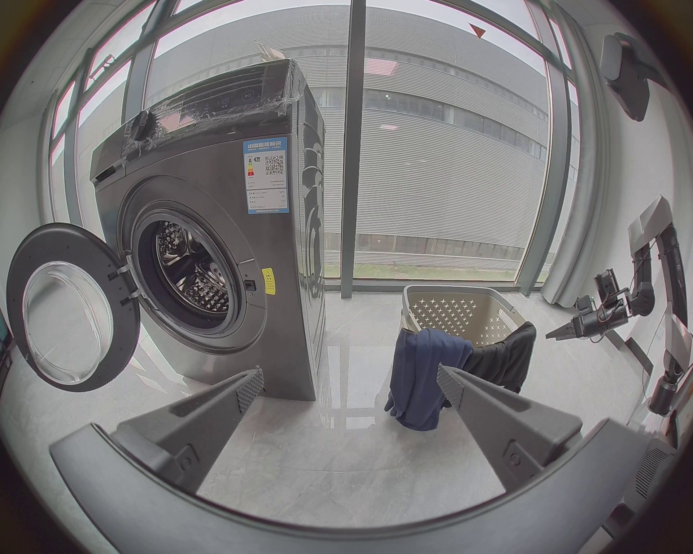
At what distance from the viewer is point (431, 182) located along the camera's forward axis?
95.2 centimetres

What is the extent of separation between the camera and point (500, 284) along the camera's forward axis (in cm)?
125.8

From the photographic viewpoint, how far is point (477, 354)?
373 millimetres

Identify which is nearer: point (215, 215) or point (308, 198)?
point (215, 215)

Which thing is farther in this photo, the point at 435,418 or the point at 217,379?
the point at 217,379

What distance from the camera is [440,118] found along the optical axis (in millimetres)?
769

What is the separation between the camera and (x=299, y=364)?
44.3 centimetres

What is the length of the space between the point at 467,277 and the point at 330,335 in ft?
3.634

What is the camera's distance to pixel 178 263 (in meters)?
0.543

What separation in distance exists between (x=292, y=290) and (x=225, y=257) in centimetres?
14.1

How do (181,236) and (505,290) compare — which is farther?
(505,290)

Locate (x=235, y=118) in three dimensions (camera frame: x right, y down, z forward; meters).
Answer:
(-0.155, -0.223, 0.189)

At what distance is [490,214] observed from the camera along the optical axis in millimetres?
1032

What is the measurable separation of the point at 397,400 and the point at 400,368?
99 millimetres

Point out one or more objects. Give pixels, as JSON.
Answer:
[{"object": "drum", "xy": [190, 278]}]

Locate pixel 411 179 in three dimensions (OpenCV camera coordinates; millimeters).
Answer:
(368, -548, 947)

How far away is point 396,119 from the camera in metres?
0.787

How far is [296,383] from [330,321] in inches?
18.17
